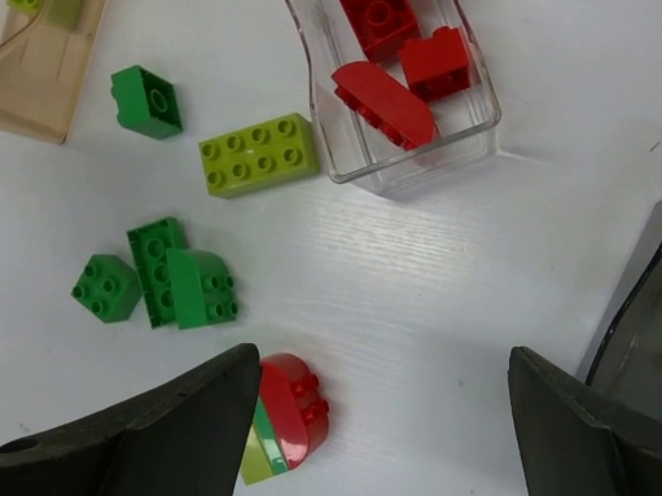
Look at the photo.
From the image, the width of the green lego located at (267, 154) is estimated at 3.4 cm.
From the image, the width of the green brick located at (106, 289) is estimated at 3.7 cm.
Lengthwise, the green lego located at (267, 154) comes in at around 6.5 cm.
